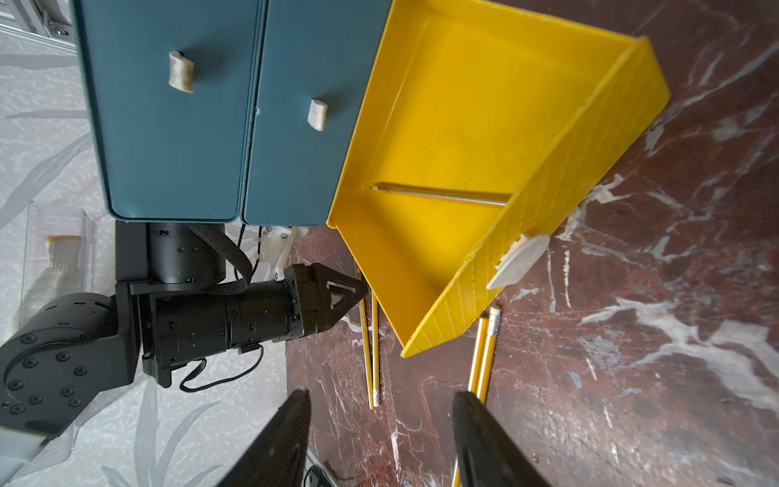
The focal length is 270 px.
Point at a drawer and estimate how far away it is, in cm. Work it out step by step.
Location: (323, 36)
Endpoints: (256, 103), (357, 117)
Span in the image = sqrt((357 - 256)^2 + (117 - 103)^2) = 102 px
Physical span ≈ 6.8 cm
Distance = focal length * physical span / span in the image = 270 * 6.8 / 102 = 18.0 cm
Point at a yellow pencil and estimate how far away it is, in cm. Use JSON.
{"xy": [483, 320], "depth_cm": 20.8}
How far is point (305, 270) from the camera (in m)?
0.273
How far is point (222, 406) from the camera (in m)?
0.602
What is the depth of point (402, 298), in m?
0.238
